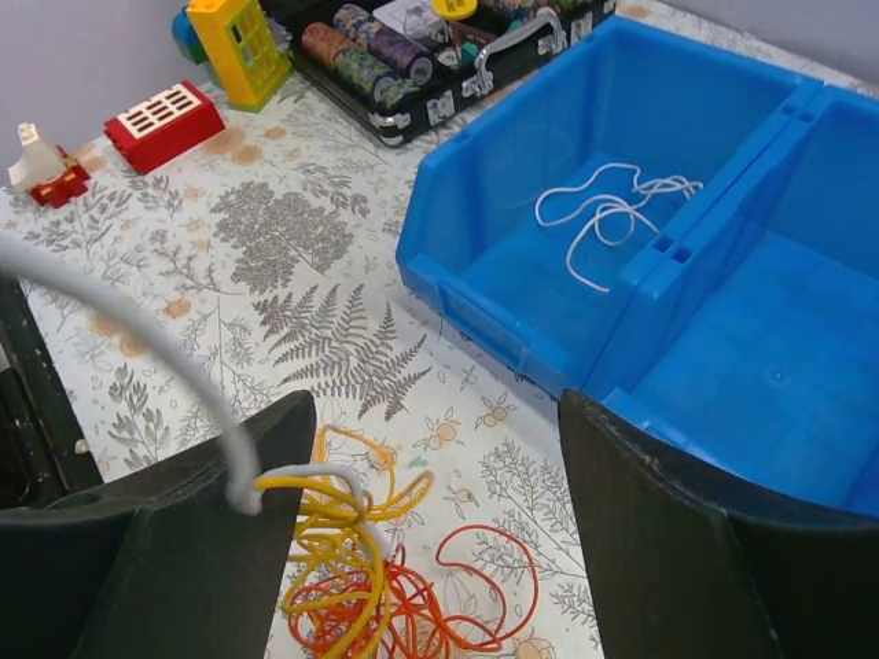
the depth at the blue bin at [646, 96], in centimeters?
40.0 centimetres

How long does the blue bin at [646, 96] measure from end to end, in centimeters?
24.6 centimetres

